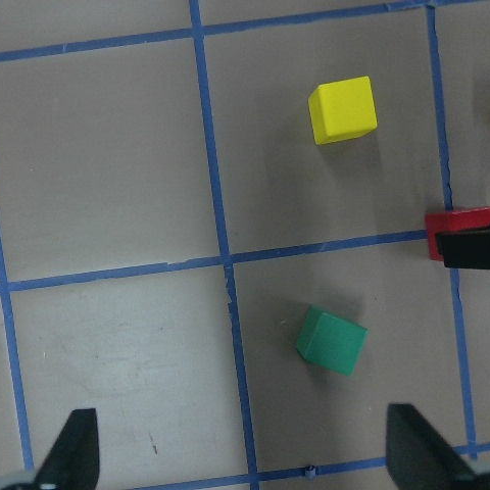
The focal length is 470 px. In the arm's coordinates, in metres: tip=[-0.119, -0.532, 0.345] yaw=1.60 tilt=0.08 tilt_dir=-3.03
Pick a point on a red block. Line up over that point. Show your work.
Red block: pixel (458, 219)
Spot straight below the gripper: (216, 293)
Offset right in the image: about 0.233 m
Offset up in the image: about 0.074 m
Image right, in the arm's axes = (cos(yaw), sin(yaw)) = (cos(1.60), sin(1.60)) = (-0.029, 1.000)
Image up, in the arm's axes = (-sin(yaw), cos(yaw)) = (-1.000, -0.029)
Move = offset right * image right + offset up * image up = 0.233 * (-0.029, 1.000) + 0.074 * (-1.000, -0.029) = (-0.081, 0.231) m
Target = tip + move = (-0.119, -0.532) + (-0.081, 0.231) = (-0.200, -0.301) m
Distance to move = sqrt((-0.081)^2 + 0.231^2) = 0.245 m
Lined up to begin with (within 0.02 m)? 0.245 >= 0.02, so no
